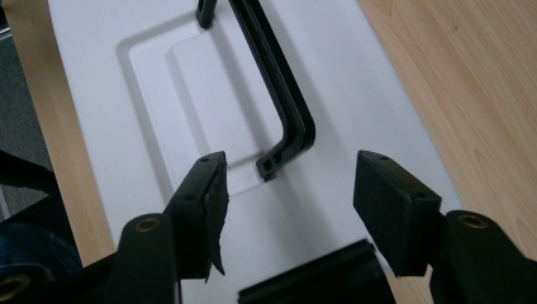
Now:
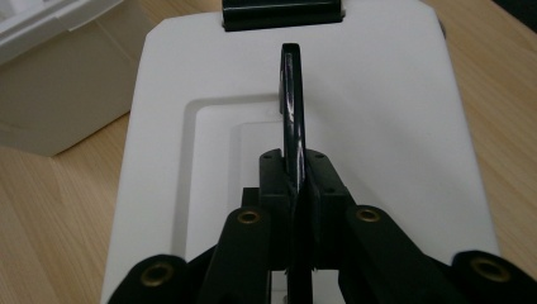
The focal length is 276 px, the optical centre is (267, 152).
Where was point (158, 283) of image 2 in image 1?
on the gripper
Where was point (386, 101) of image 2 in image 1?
out of view
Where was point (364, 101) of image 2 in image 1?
out of view
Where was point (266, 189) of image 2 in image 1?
on the gripper
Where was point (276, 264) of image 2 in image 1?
on the gripper
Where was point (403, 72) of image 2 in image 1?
out of view
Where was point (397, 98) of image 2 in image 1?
out of view
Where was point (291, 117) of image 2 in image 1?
moved
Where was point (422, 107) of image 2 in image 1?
out of view
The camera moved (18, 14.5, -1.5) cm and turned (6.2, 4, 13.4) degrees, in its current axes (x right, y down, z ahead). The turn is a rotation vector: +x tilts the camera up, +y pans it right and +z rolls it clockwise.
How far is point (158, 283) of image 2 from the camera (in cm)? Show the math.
Match in image 1: it moves with the camera, so can't triangulate
Depth by eye ≈ 5.5 cm
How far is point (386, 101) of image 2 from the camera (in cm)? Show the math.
Match in image 1: out of view, so can't triangulate
Depth by eye ≈ 17.0 cm
